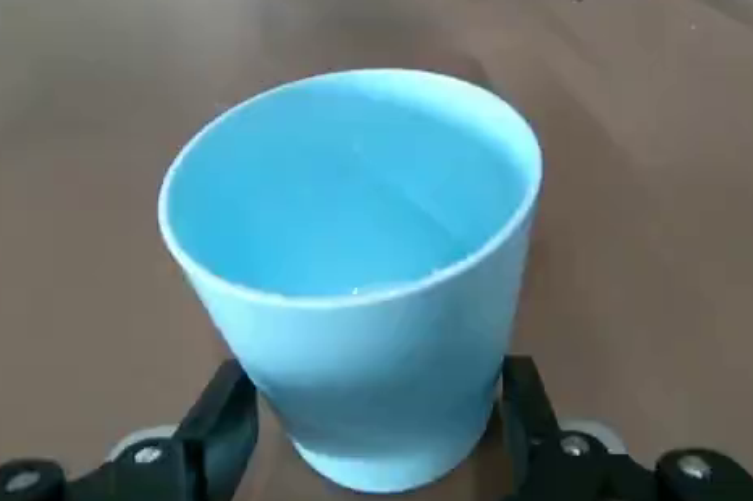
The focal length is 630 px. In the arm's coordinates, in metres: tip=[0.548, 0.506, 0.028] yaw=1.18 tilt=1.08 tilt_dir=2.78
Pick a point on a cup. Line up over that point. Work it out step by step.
Cup: pixel (359, 270)
Where the gripper would land: (392, 433)
Error right in the image ≈ -0.007 m
Error up in the image ≈ 0.034 m
Image right, in the arm's axes = (cos(yaw), sin(yaw)) = (cos(1.18), sin(1.18)) = (0.381, 0.925)
Image up, in the arm's axes = (-sin(yaw), cos(yaw)) = (-0.925, 0.381)
Move = error right * image right + error up * image up = -0.007 * (0.381, 0.925) + 0.034 * (-0.925, 0.381) = (-0.034, 0.006) m
New position = tip + move = (0.548, 0.506) + (-0.034, 0.006) = (0.514, 0.512) m
Distance to move = sqrt((-0.034)^2 + 0.006^2) = 0.035 m
Lined up before moving (within 0.02 m)? 0.035 >= 0.02, so no
